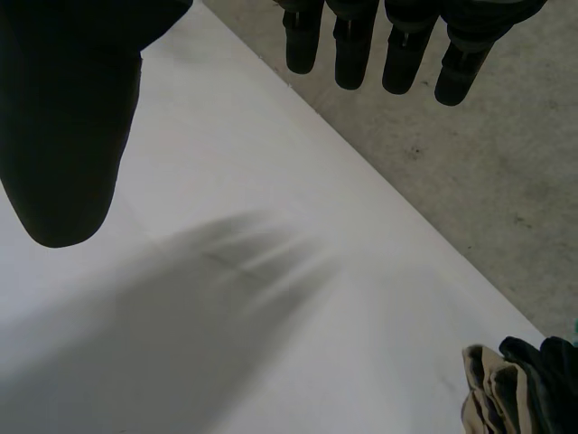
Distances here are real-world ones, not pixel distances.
Point (125, 417) and point (367, 410) are 14.4 cm apart.
Seen from the camera, point (451, 275) lies at a depth of 50.7 cm.
Between point (437, 53) and point (159, 70), the one more in the foreground is point (159, 70).
In this image, the depth of point (367, 410) is roughly 21.8 cm.
Along the camera's viewing axis, point (176, 313) is 18.8 cm out.
The z-distance from the camera to point (125, 417) is 14.0 cm.
Relative to the camera, point (263, 234) sits at a depth of 28.6 cm.
distance from point (451, 275) to point (263, 234) is roughly 34.4 cm
